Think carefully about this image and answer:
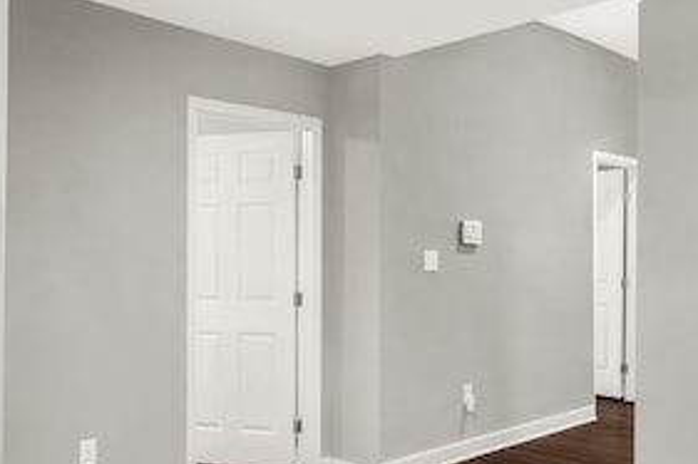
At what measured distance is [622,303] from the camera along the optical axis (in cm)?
667

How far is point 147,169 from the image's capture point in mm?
3418

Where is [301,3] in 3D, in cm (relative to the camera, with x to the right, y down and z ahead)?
(-23, -104, 327)

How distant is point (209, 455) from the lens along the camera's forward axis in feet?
14.4

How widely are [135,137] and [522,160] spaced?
2.82 meters

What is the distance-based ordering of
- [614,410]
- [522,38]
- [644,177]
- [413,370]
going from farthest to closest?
[614,410] → [522,38] → [413,370] → [644,177]

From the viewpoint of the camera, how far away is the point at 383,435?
405cm

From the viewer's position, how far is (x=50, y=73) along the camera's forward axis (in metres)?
3.04

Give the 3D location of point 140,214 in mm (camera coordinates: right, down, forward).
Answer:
(-1023, -82, 3396)

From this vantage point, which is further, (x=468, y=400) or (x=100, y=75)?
(x=468, y=400)

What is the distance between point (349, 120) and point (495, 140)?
1.15 m

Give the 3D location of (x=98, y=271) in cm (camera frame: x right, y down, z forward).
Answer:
(-117, 19, 323)

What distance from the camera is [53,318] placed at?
3060 millimetres

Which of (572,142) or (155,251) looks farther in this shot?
(572,142)

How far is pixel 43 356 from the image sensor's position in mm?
3016

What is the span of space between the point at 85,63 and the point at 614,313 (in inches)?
207

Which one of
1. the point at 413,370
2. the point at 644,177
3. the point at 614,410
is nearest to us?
the point at 644,177

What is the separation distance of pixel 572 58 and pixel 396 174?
2199 mm

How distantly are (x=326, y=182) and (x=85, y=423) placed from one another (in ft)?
6.46

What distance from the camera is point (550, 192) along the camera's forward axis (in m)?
5.34

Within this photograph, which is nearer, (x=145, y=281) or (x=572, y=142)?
(x=145, y=281)

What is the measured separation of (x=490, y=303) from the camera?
4801 millimetres

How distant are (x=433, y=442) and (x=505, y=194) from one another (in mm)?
1726
